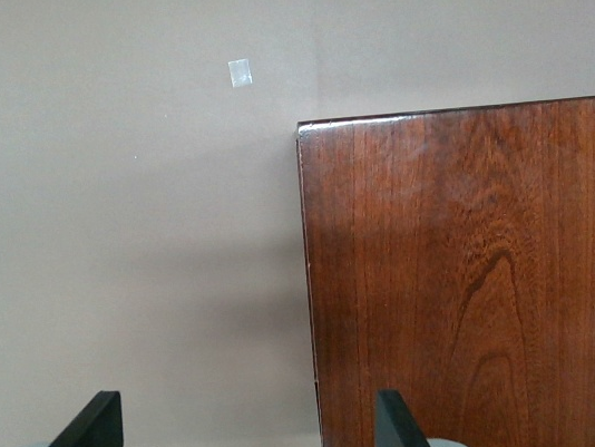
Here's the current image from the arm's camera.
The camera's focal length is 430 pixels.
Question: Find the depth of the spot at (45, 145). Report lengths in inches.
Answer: 20.9 inches

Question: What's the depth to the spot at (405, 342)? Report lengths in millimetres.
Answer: 364 millimetres

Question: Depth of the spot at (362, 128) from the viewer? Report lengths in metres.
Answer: 0.335 metres

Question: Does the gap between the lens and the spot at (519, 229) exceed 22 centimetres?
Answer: Yes

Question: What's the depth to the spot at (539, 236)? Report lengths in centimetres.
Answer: 35.2 centimetres

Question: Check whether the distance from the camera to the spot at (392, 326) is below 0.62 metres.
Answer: Yes

